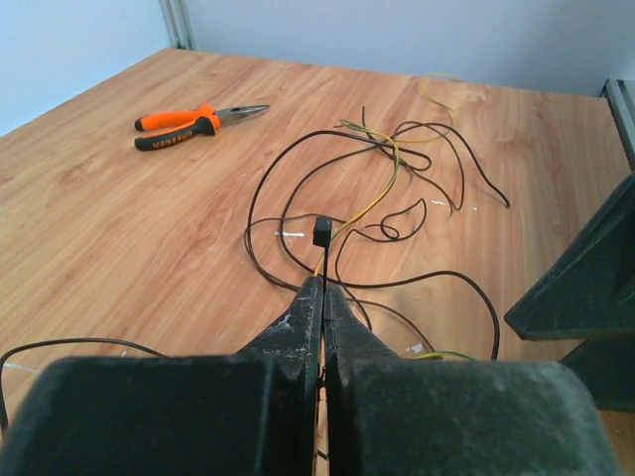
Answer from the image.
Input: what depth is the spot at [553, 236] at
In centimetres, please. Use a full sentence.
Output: The distance between the lens and the spot at [553, 236] is 32.8 cm.
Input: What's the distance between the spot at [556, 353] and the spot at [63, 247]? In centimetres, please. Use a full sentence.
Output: A straight line from the spot at [556, 353] to the spot at [63, 247] would be 39.0 cm long.
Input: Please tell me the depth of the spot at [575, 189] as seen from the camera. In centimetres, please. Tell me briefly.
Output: The spot at [575, 189] sits 37.2 cm from the camera.
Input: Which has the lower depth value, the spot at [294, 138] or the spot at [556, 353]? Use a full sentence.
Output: In the depth comparison of the spot at [294, 138] and the spot at [556, 353], the closer one is the spot at [556, 353].
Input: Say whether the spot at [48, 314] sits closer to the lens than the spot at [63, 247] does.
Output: Yes
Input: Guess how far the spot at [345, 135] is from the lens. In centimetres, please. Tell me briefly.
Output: The spot at [345, 135] is at a depth of 45.3 cm.
